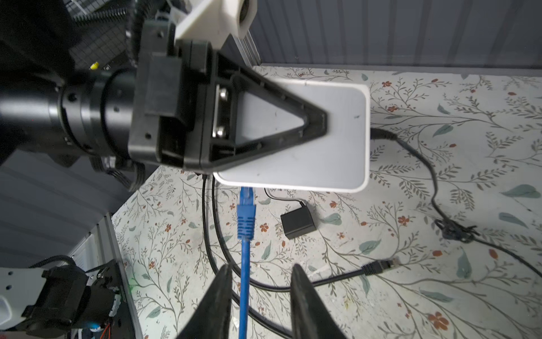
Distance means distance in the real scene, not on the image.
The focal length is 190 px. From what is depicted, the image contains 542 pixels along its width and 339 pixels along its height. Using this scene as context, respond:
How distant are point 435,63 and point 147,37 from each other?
22.01 inches

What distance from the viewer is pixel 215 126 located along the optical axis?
4.15 inches

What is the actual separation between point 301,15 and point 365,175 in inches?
22.36

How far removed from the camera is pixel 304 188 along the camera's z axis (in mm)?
125

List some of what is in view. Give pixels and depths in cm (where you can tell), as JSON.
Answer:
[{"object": "blue cable", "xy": [244, 279]}, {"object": "black plug", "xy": [378, 265], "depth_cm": 24.7}, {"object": "cord", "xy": [425, 164]}]

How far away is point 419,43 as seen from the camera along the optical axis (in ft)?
1.325

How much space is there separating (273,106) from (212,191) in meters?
0.366

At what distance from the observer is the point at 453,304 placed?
0.209 metres

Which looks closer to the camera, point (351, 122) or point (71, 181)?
point (351, 122)

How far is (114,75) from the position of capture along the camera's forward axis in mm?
116

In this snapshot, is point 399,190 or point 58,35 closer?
point 58,35

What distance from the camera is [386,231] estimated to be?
0.890 feet

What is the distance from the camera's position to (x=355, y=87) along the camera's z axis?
0.129 m

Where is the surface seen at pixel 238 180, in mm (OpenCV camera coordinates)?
(-15, 9, 123)

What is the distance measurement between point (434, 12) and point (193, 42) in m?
0.488

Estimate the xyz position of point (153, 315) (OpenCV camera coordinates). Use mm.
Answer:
(-198, 261, 351)

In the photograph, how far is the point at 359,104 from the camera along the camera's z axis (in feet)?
0.421

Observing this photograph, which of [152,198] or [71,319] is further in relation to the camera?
[152,198]
